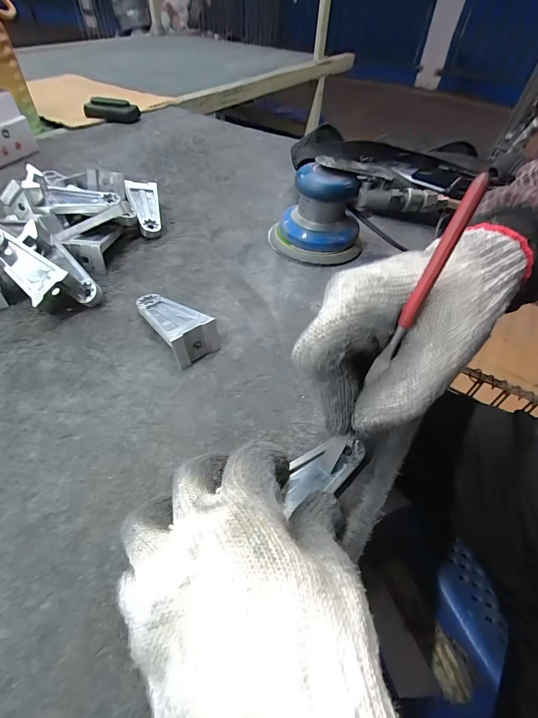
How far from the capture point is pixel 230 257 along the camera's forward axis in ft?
1.362

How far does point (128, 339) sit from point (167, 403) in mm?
88

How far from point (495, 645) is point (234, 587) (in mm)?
442

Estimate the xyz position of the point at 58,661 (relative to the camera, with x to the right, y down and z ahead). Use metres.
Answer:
(-0.106, 0.152, 0.157)

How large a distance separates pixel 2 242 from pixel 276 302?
27.1 centimetres

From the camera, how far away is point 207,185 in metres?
0.548

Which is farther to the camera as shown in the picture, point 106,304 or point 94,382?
point 106,304

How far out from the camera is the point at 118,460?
0.230m

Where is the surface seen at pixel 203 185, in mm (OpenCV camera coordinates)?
(-106, -275, 547)

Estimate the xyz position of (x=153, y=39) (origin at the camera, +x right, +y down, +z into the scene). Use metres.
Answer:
(-0.493, -1.340, 1.478)

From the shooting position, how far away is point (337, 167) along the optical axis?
0.377 metres

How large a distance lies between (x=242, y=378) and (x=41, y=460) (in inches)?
6.27

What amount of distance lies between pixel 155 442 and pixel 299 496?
0.111m

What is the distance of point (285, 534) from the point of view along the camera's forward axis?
0.462ft

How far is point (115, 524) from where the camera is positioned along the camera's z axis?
7.98 inches

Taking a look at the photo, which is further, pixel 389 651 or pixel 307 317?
pixel 389 651

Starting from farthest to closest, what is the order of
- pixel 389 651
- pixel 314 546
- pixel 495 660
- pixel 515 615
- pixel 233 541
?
pixel 389 651 → pixel 495 660 → pixel 515 615 → pixel 314 546 → pixel 233 541

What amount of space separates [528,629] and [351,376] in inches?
12.88

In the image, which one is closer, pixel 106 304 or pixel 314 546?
pixel 314 546

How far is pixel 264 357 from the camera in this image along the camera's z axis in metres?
0.307

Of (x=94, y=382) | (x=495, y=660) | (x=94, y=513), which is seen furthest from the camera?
(x=495, y=660)

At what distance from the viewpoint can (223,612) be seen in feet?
0.390

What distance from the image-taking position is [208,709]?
0.347ft
